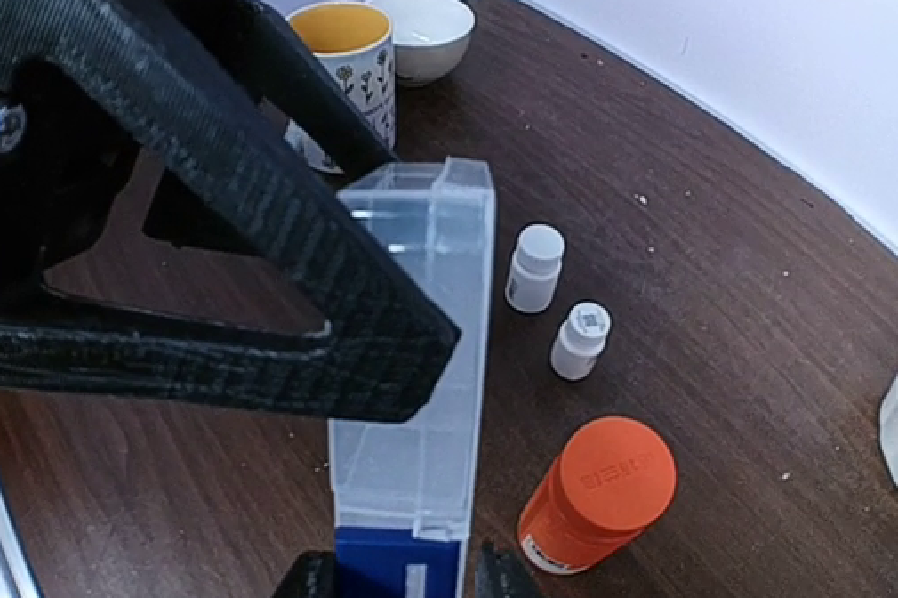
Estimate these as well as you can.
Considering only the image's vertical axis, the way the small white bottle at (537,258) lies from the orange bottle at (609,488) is up.
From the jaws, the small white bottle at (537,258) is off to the right as seen in the photo.
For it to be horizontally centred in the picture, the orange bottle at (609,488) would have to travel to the left.
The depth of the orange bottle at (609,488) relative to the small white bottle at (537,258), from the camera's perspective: closer.
